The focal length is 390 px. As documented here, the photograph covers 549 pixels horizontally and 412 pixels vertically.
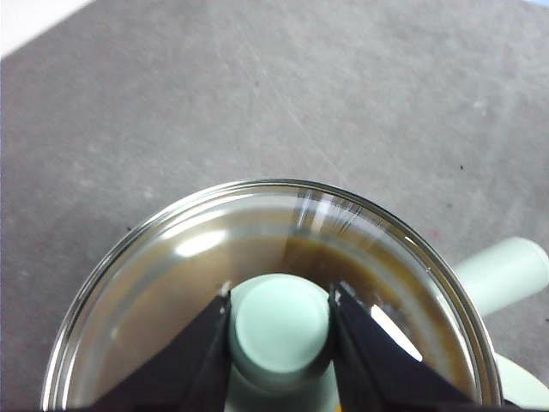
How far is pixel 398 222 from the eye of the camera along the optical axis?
6.69 inches

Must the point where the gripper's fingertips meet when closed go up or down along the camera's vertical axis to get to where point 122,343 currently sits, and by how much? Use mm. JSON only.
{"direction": "down", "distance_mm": 22}

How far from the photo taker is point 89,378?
142mm

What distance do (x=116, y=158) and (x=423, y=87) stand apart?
352 mm

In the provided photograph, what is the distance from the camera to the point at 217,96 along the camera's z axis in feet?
1.446

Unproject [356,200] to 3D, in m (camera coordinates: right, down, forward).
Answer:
(0.034, -0.003, 0.177)

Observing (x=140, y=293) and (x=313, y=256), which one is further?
(x=313, y=256)

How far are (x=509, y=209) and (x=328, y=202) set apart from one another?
0.273 meters

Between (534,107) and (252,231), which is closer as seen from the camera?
(252,231)

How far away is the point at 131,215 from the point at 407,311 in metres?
0.269

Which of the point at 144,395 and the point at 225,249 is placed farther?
the point at 225,249

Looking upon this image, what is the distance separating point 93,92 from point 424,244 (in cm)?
40.7

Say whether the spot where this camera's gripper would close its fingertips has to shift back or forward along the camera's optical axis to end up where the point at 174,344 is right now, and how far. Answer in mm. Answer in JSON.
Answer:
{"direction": "back", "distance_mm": 36}

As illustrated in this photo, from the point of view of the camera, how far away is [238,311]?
106 mm

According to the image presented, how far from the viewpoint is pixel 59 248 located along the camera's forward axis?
0.330 meters

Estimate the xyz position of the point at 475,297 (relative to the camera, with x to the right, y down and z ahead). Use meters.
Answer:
(0.098, 0.046, 0.198)

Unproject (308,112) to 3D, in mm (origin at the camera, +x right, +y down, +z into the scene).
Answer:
(31, -105, 434)

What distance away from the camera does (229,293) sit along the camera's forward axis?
4.54 inches

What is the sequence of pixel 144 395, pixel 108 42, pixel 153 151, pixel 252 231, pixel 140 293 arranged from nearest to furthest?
pixel 144 395
pixel 140 293
pixel 252 231
pixel 153 151
pixel 108 42

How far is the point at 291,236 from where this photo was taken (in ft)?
0.586

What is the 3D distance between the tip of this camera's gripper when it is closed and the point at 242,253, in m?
0.056

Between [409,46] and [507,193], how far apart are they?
0.783 feet

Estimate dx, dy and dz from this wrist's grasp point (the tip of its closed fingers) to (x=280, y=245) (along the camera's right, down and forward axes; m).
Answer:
(-0.001, -0.012, 0.055)

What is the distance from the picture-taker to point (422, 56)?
497 mm

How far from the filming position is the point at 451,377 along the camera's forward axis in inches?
5.60

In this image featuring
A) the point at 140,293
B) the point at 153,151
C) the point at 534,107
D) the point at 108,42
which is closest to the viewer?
the point at 140,293

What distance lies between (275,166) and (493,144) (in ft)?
0.767
